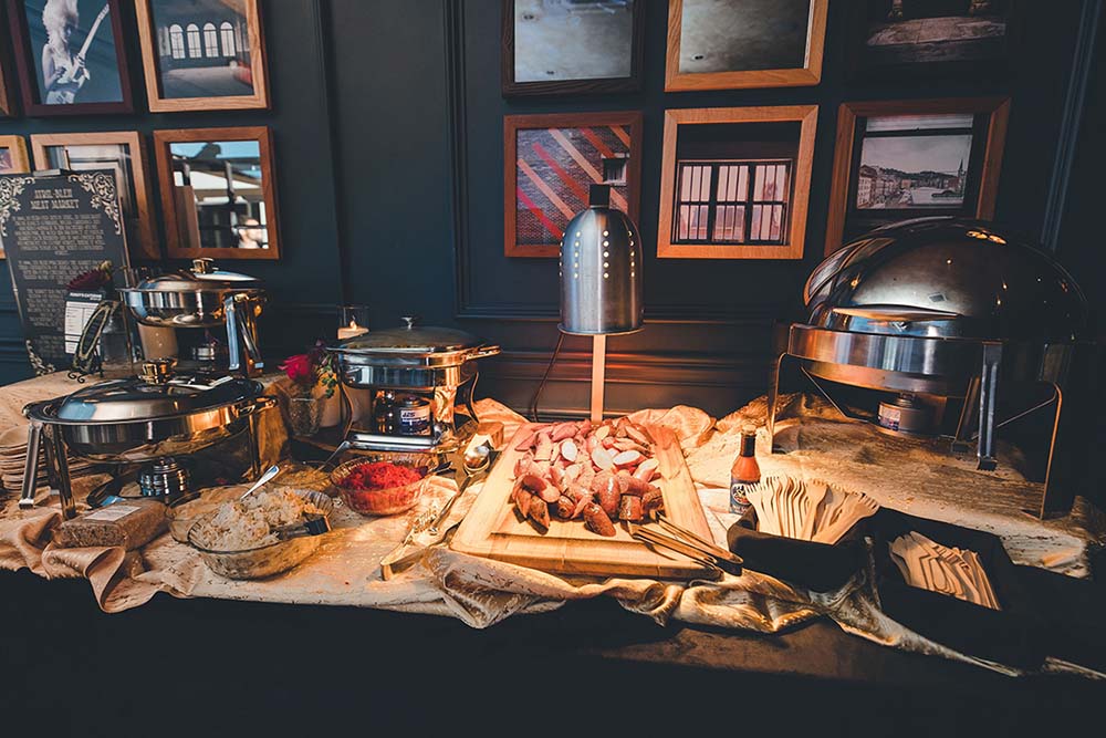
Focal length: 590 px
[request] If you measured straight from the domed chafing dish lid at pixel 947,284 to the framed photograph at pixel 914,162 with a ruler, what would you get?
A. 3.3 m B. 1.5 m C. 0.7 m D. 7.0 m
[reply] C. 0.7 m
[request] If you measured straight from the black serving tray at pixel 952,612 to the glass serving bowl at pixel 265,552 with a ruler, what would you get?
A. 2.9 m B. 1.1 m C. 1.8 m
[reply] B. 1.1 m
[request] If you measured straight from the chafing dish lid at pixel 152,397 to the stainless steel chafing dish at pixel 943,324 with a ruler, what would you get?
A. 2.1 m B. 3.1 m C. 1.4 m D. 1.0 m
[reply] C. 1.4 m
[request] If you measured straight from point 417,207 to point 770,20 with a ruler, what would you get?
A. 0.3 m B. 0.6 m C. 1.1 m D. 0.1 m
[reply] C. 1.1 m
